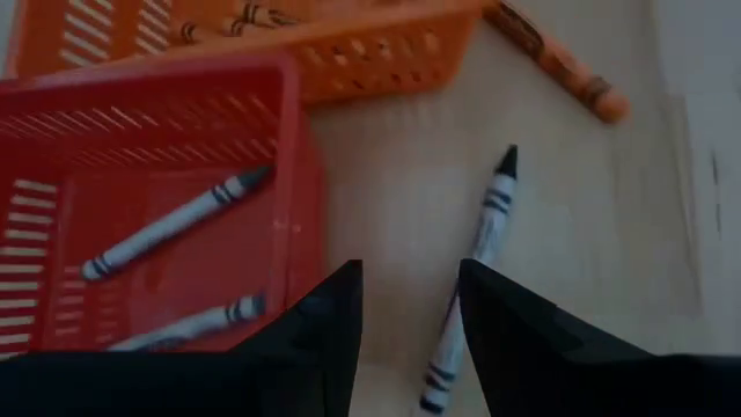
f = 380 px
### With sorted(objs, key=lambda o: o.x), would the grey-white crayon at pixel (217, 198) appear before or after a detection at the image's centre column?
before

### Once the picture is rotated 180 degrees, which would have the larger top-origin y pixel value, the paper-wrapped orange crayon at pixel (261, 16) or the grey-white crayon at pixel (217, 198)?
the paper-wrapped orange crayon

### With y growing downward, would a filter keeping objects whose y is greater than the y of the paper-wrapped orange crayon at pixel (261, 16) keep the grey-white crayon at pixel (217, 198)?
yes

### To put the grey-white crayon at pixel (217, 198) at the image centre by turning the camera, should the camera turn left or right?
left

